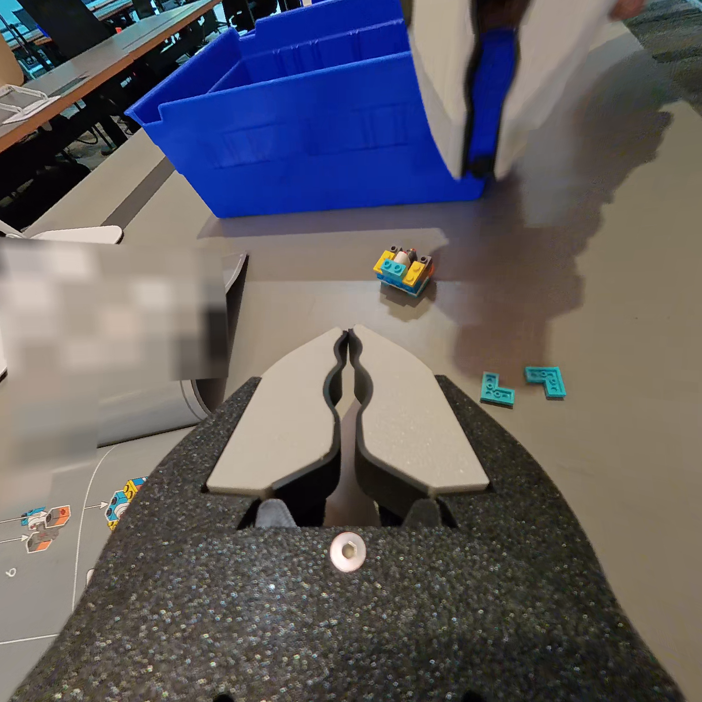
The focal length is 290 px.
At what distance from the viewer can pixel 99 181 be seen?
451 mm

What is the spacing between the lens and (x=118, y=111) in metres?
1.594

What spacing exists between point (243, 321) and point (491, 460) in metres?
0.204

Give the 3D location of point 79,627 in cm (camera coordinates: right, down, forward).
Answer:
(-4.1, 4.2, 4.5)

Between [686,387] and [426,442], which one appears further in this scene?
[686,387]

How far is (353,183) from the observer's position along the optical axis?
235mm

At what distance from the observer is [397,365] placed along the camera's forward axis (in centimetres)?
10.1

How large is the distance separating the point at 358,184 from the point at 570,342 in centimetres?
18.7

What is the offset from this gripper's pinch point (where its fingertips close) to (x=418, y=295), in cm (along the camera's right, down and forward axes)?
(4.8, -2.9, 6.2)

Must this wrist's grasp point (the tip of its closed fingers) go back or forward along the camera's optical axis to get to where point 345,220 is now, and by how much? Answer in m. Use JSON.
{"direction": "forward", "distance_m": 0.128}

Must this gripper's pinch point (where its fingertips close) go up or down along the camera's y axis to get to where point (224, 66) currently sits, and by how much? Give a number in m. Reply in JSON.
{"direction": "up", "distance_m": 0.294}

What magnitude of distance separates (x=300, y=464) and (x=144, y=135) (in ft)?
2.316

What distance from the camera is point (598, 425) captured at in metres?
0.142

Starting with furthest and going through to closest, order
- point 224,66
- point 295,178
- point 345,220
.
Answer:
point 224,66 > point 345,220 > point 295,178

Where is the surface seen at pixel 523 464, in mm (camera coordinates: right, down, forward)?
(40, 26, 68)

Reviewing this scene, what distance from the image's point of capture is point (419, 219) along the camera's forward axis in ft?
0.822

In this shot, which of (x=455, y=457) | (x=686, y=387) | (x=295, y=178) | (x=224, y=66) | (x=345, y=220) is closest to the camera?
(x=455, y=457)

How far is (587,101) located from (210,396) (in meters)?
0.440

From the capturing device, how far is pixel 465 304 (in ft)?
0.640

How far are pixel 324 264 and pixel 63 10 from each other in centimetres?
324.4

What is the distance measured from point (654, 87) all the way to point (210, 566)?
48.2 cm

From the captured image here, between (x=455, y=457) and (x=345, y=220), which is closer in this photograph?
(x=455, y=457)

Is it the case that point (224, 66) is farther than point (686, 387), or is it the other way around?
point (224, 66)

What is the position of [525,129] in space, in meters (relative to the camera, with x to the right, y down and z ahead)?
(0.068, -0.086, 0.115)

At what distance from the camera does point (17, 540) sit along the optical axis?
149 mm

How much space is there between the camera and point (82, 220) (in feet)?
1.270

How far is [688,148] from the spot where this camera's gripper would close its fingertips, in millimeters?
313
